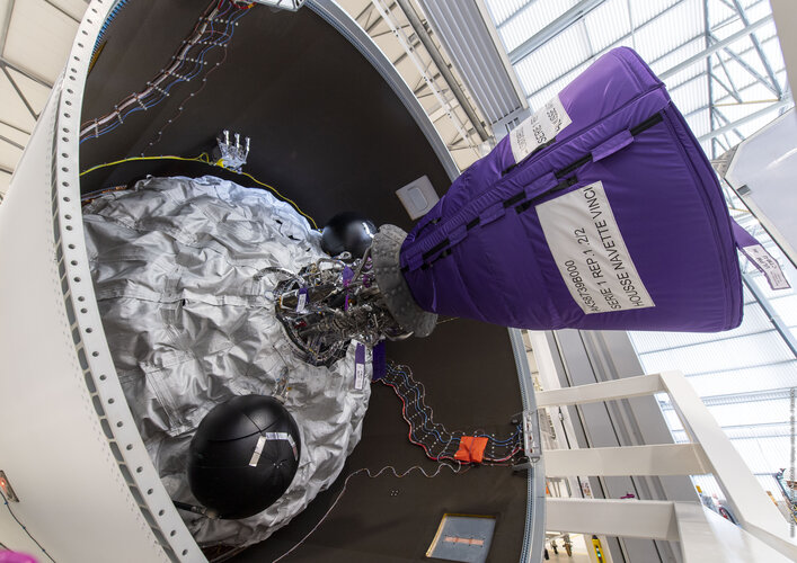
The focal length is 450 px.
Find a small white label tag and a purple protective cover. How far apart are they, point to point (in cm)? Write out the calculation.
Small white label tag: at (592, 251), depth ≈ 265.0 cm
Purple protective cover: at (638, 193), depth ≈ 244.2 cm
Difference across the image ≈ 34.1 cm
Depth difference = 265.0 − 244.2 = 20.8 cm
Total distance = √(difference across the image² + depth difference²) = √(34.1² + 20.8²) = 39.9 cm
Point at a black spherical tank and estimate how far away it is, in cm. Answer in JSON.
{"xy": [244, 456], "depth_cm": 334.0}
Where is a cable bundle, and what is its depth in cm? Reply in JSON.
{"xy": [439, 431], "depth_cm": 475.0}
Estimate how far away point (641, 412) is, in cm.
590.4
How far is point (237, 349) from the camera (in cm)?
436.2
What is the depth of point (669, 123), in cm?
234.6
